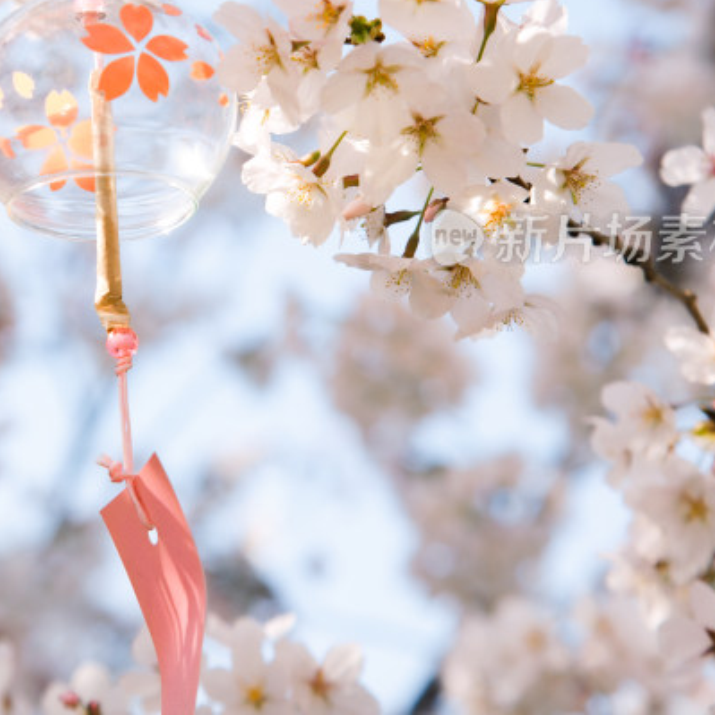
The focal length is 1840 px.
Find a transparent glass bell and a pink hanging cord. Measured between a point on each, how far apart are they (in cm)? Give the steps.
Transparent glass bell: at (133, 110), depth ≈ 53.3 cm
Pink hanging cord: at (126, 466), depth ≈ 52.7 cm
Offset across the image ≈ 10.3 cm
Depth offset = 53.3 - 52.7 = 0.6 cm
Straight-line distance = √(offset across the image² + depth offset²) = √(10.3² + 0.6²) = 10.3 cm
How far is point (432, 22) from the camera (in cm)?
49.5
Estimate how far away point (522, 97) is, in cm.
49.9
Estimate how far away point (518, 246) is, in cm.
52.1
